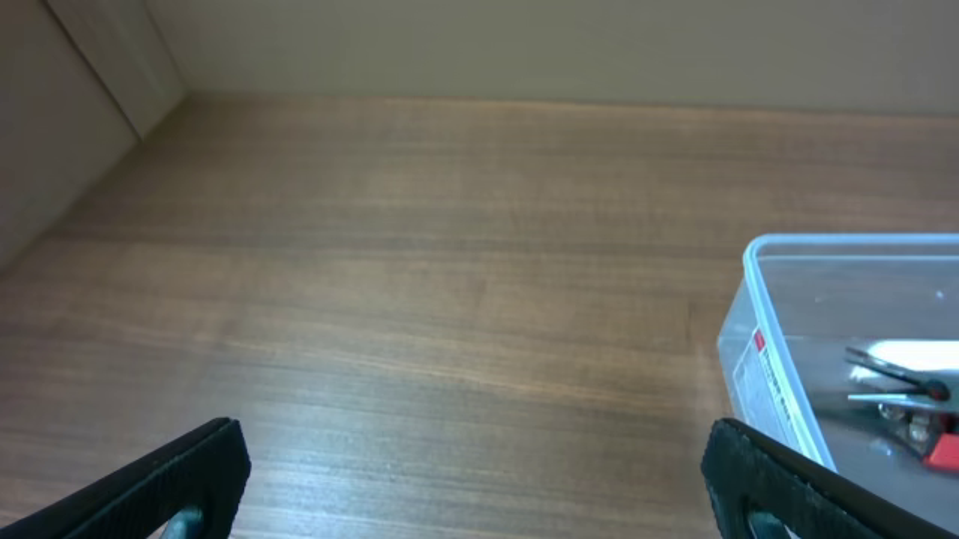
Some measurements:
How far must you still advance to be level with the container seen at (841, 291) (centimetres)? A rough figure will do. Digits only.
21
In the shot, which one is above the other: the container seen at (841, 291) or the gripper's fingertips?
the container seen at (841, 291)
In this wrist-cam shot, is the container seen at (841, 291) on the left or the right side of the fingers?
right
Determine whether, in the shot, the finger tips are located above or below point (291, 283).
below
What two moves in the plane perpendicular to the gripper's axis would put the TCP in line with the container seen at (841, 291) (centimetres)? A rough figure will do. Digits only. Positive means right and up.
[24, -8]
